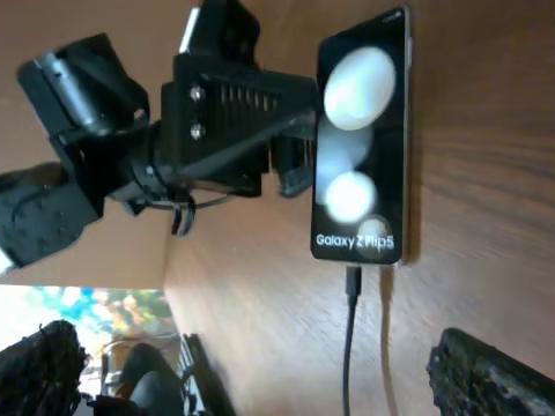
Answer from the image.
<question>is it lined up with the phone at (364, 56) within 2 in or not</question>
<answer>Nope.</answer>
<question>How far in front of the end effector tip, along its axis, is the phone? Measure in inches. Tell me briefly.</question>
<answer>About 8.1 in.</answer>
